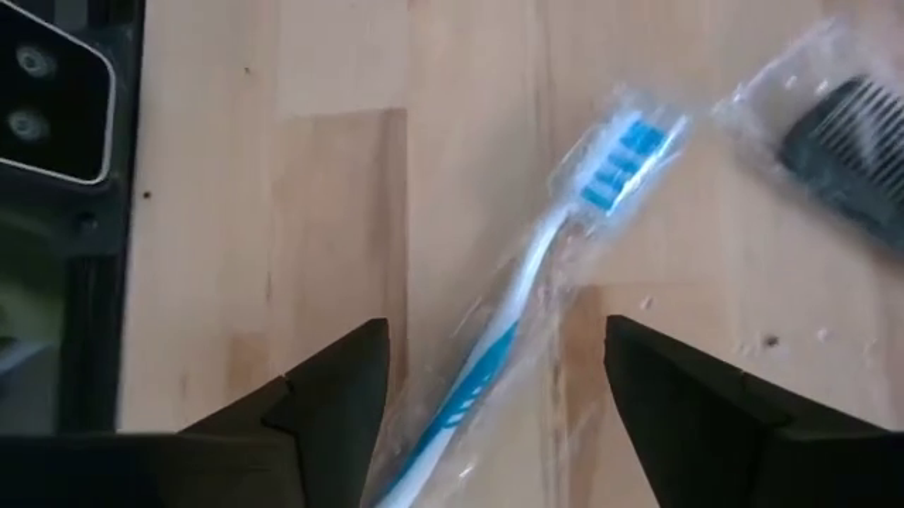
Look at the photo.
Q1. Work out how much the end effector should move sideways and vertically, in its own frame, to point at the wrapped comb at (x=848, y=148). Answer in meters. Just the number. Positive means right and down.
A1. (0.092, -0.040)

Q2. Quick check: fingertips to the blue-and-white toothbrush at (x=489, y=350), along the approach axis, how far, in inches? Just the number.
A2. 0.6

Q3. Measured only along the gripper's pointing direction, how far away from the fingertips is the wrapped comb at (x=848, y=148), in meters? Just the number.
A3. 0.026

